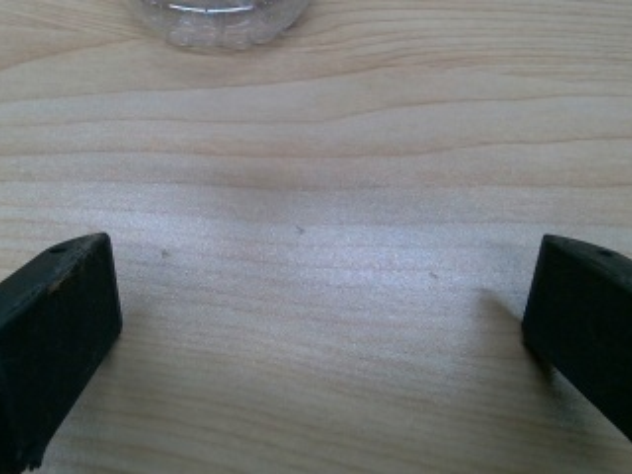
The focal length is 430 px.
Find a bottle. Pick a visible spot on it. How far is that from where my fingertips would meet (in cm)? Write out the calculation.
Where the fingertips would meet: at (317, 261), depth ≈ 11.2 cm
Bottle: at (230, 24), depth ≈ 12.5 cm
Ahead = object depth − fingertip depth = 12.5 − 11.2 = 1.3 cm
Right of the fingertips ≈ -2.5 cm
Down from the fingertips ≈ -6.9 cm
Total distance = √(ahead² + right² + down²) = √(1.3² + (-2.5)² + (-6.9)²) = 7.5 cm
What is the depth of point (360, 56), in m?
0.133
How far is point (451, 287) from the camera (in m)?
0.101
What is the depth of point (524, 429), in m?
0.088
